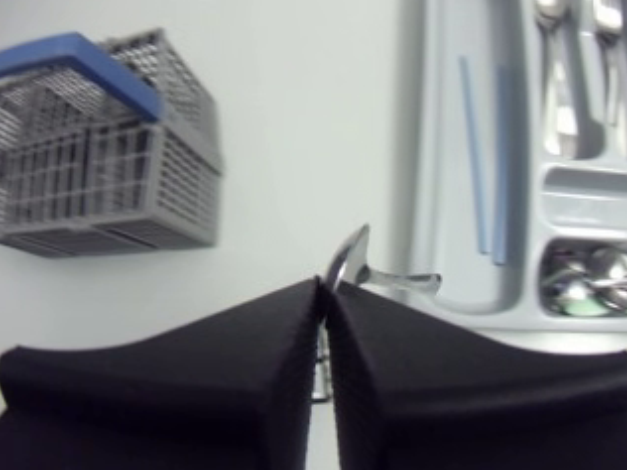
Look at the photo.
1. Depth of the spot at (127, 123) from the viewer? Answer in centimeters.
28.8cm
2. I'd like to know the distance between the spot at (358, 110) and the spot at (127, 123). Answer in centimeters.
19.7cm
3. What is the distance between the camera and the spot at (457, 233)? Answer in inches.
13.5in
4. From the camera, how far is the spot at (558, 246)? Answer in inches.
11.8in
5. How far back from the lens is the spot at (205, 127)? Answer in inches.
14.7in
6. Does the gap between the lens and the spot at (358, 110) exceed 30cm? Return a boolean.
true
